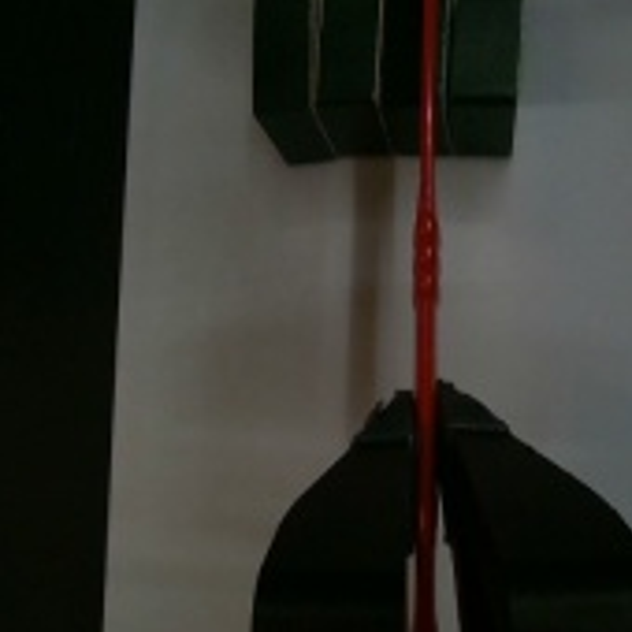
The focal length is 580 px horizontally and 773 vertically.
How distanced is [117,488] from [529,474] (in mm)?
176

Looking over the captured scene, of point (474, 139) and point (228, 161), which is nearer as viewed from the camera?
point (474, 139)

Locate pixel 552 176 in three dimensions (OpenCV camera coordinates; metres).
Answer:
(0.082, -0.036, 0.195)

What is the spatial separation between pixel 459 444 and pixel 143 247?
0.541 feet

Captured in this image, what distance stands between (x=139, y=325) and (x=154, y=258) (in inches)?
0.79

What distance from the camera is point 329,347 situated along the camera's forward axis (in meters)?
0.210

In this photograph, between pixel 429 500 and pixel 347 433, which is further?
pixel 347 433

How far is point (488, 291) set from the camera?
7.73 inches

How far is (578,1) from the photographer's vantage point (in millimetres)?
201

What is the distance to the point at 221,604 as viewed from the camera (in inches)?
8.22

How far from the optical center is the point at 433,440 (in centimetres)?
11.5

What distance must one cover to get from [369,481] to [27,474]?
18.8 cm

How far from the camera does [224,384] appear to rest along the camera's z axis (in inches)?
8.62

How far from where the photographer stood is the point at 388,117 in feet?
0.610

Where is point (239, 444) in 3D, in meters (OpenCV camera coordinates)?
(-0.027, 0.035, 0.214)

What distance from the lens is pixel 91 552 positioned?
226mm
